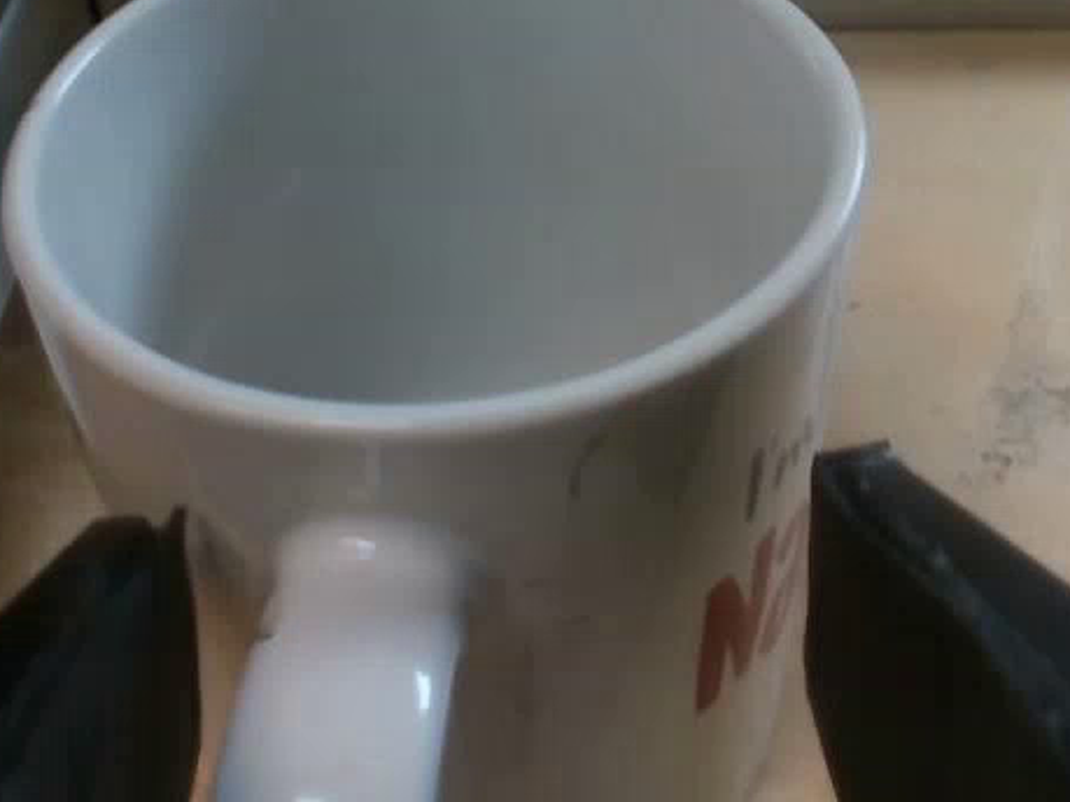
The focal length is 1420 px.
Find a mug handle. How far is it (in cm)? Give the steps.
Location: (343, 698)
Opposite edges: (254, 652), (451, 686)
Size in the image = √((451 − 254)² + (686 − 652)²) = 200 px
Real size ≈ 1.6 cm
Distance = focal length × real size / size in the image = 1420 × 1.6 / 200 = 11.4 cm
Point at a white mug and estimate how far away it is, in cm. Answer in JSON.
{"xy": [427, 229], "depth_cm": 19.4}
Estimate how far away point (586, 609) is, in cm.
13.1
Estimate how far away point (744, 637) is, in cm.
15.4
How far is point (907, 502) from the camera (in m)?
0.104
